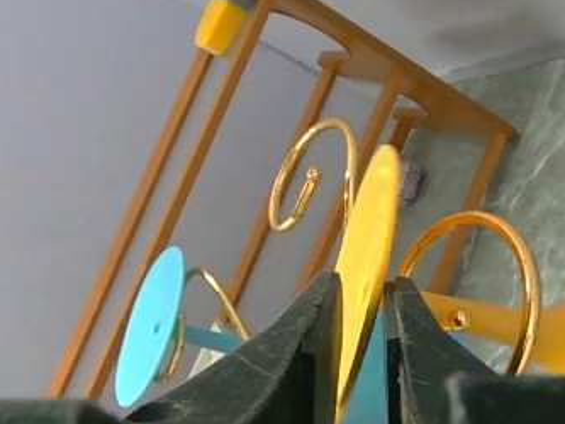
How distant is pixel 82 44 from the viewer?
77.6cm

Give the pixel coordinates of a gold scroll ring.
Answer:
(470, 229)

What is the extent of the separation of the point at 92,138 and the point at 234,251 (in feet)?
0.71

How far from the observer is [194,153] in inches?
20.14

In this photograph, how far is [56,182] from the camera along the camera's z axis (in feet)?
2.51

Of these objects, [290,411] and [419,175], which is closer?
[290,411]

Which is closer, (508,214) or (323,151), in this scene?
(508,214)

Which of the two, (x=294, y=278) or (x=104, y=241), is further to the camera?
(x=104, y=241)

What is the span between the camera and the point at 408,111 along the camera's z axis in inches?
29.08

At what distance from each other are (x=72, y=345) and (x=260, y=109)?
1.350ft

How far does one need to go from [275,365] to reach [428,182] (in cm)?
65.3

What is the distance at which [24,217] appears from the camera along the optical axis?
0.75 metres

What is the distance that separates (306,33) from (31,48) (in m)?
0.30

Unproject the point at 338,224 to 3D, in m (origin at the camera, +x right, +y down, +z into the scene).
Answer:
(0.049, 0.011, 0.573)

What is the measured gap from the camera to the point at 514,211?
0.61 meters

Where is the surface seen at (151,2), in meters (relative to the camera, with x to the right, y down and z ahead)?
(-0.151, -0.247, 0.813)

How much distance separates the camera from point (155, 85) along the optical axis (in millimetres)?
814

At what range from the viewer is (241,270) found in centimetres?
68.4
